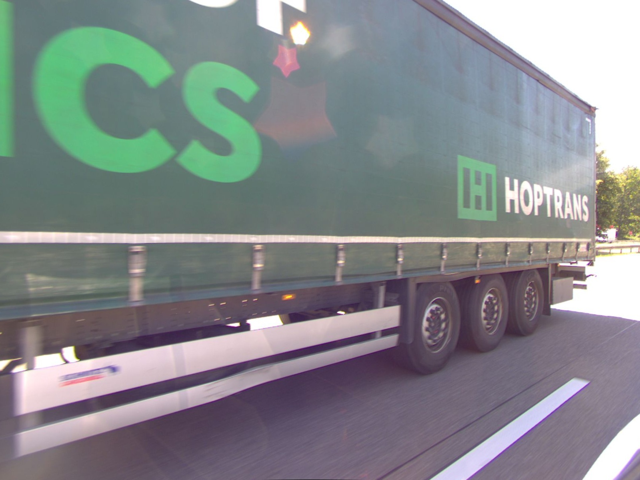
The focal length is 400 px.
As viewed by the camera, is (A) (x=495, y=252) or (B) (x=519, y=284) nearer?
(A) (x=495, y=252)

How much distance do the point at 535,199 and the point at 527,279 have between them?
1.15 meters

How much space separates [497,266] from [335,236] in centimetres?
292

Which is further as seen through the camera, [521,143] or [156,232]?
[521,143]

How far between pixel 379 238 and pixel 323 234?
2.20 ft

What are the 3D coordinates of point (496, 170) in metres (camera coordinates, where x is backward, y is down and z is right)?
(-5.01, -0.84, 2.21)

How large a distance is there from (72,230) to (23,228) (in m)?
0.19

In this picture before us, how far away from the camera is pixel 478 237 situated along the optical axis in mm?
4736

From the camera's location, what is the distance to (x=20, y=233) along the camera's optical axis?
1.78m

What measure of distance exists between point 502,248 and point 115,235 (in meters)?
4.63

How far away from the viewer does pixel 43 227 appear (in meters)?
1.81

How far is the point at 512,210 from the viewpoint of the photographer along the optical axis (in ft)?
17.5

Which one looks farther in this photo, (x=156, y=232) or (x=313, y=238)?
(x=313, y=238)

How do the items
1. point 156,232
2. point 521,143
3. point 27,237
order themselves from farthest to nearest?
point 521,143 → point 156,232 → point 27,237

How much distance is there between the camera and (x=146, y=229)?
2112 mm

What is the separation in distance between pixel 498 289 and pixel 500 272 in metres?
0.27

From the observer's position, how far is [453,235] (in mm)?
4358

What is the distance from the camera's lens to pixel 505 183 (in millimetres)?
5165

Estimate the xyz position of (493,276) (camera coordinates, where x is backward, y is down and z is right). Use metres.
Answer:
(-5.17, 0.45, 2.24)

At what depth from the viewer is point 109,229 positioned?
78.4 inches

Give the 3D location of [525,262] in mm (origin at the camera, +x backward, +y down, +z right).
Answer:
(-5613, 304, 2875)

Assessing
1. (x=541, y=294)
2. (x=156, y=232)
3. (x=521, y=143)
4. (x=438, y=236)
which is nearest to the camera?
(x=156, y=232)

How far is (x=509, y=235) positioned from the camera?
5310 mm
